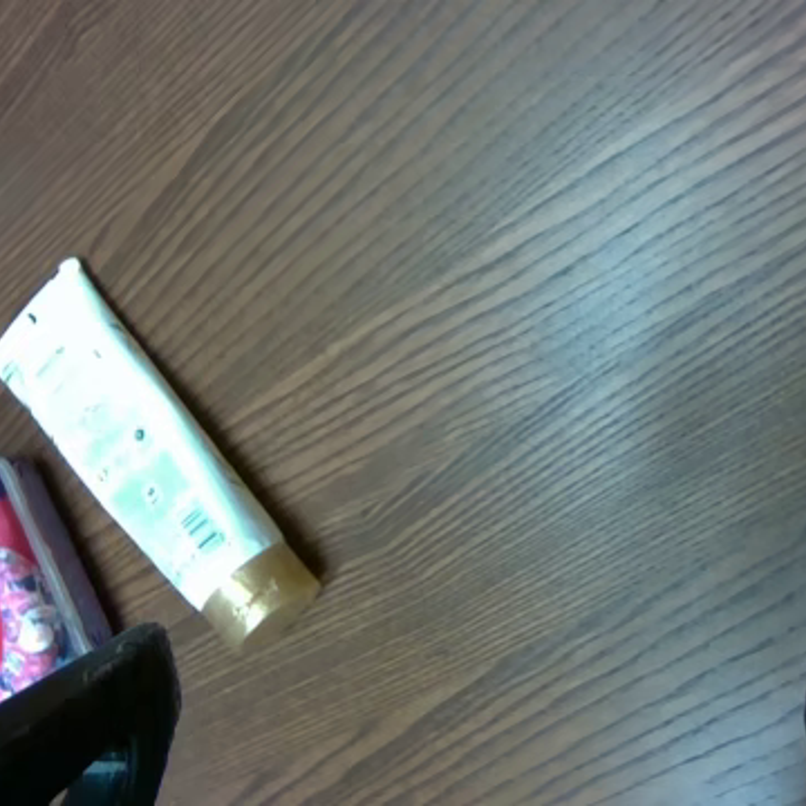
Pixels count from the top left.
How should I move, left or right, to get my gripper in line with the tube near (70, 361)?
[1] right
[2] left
2
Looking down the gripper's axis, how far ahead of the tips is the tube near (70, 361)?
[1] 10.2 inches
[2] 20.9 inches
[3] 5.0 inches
1
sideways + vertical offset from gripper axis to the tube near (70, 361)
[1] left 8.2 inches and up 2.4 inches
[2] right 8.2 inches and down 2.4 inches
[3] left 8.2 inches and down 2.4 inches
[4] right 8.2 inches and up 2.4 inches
3
